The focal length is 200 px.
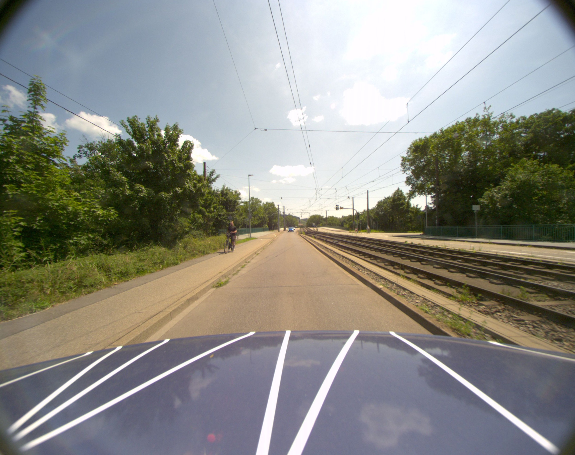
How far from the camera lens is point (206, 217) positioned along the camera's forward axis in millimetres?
27235

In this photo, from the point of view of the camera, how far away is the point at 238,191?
118 feet

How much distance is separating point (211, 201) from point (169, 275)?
2070 centimetres

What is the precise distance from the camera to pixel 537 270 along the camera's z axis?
6.71 m

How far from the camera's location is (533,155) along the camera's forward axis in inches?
1129

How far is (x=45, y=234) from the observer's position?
4.88m

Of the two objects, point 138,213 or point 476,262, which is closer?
point 476,262

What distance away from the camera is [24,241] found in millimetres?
4542

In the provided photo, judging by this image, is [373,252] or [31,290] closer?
[31,290]

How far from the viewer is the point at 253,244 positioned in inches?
747

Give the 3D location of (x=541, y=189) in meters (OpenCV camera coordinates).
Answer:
(21.88, -3.49, 17.45)

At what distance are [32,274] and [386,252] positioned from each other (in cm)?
1282

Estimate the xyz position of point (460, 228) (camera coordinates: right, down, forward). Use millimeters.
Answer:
(22428, -143, 26412)

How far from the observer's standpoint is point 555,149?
26.4 metres

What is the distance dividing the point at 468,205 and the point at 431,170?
9571 mm

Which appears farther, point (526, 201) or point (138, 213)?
point (526, 201)

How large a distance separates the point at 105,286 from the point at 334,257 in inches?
319

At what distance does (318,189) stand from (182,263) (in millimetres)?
24584

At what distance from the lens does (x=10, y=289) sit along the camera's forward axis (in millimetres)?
3480

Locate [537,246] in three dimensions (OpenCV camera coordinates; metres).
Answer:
(16.65, 1.08, 13.51)

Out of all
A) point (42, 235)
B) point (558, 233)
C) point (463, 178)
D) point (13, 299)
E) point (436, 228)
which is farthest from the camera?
point (436, 228)

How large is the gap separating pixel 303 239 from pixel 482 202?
19.9 meters

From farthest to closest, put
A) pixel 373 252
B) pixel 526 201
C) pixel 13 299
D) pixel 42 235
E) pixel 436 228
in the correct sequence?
pixel 436 228 → pixel 526 201 → pixel 373 252 → pixel 42 235 → pixel 13 299
